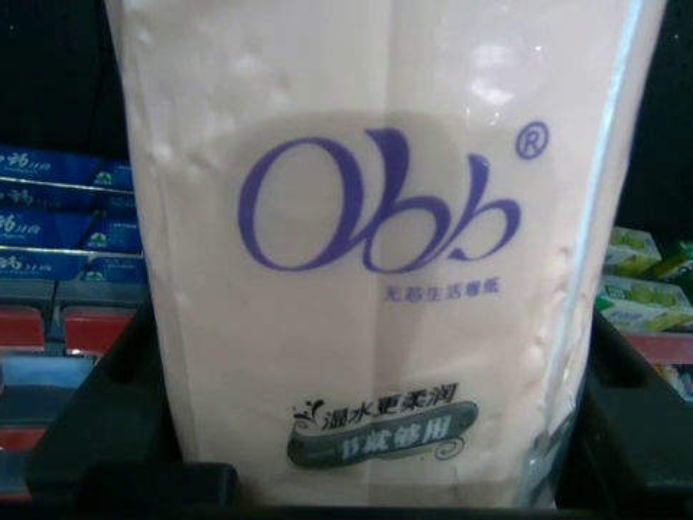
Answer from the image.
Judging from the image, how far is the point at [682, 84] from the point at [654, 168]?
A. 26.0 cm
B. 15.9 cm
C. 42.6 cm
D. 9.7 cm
B.
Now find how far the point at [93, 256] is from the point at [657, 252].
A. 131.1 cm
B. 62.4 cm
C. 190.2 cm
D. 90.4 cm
B.
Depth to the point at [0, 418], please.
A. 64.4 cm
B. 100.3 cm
A.
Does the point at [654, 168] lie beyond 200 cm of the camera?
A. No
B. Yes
A.
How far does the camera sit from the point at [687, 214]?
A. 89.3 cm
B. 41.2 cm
A.
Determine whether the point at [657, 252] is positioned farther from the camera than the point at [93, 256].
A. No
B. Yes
B.
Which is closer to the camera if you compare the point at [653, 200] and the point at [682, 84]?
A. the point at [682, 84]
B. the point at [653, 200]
A.
